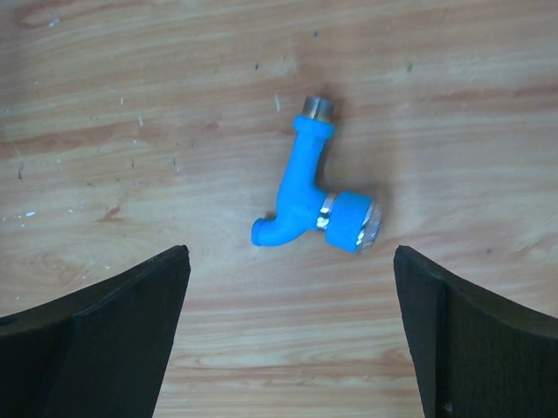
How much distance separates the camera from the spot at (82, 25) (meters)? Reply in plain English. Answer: Seen from the camera, the spot at (82, 25) lies at a depth of 0.286 m.
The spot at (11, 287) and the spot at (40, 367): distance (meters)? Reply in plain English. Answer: Measured point to point, the spot at (11, 287) and the spot at (40, 367) are 0.333 m apart.
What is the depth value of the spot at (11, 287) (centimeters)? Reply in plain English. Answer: The spot at (11, 287) sits 34.2 cm from the camera.
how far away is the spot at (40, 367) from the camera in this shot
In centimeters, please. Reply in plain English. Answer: The camera sees the spot at (40, 367) at a depth of 7.0 cm.
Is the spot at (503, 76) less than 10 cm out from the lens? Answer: no
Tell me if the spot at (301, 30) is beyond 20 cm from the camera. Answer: yes
